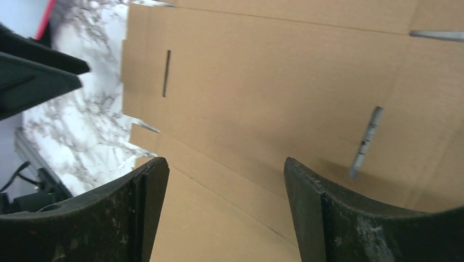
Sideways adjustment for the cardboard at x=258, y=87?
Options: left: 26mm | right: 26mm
right: 26mm
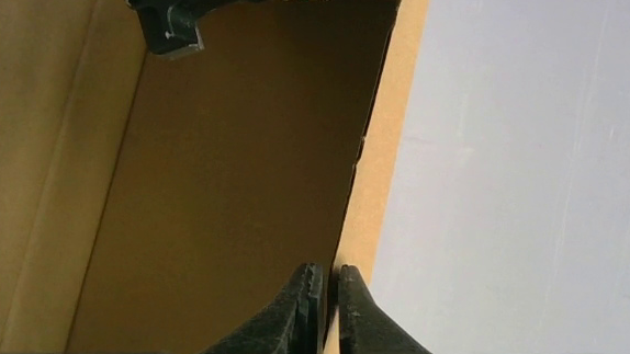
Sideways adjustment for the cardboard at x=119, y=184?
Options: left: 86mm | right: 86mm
left: 86mm
